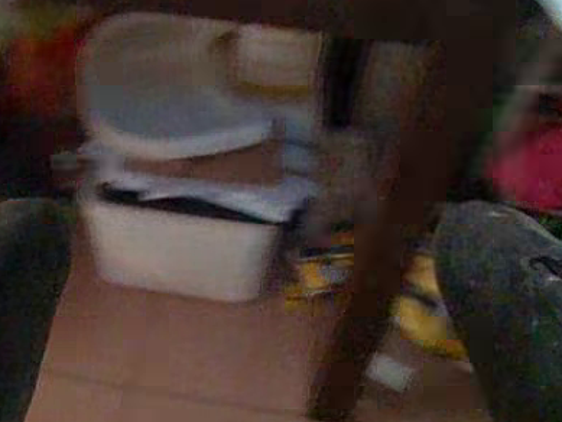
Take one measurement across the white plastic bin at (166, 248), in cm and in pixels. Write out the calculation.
Real span ≈ 28.6 cm
Edges: (89, 231), (266, 270)
Apparent span = √((266 - 89)² + (270 - 231)²) = 181 px
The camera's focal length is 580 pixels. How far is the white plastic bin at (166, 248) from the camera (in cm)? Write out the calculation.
Depth = focal length · real span / apparent span = 580 · 28.6 / 181 = 91.6 cm
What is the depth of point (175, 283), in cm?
96.3
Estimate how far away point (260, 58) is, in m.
0.97
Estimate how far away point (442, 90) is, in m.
0.48
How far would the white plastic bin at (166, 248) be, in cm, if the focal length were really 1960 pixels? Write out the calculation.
Depth = focal length · real span / apparent span = 1960 · 28.6 / 181 = 309.7 cm
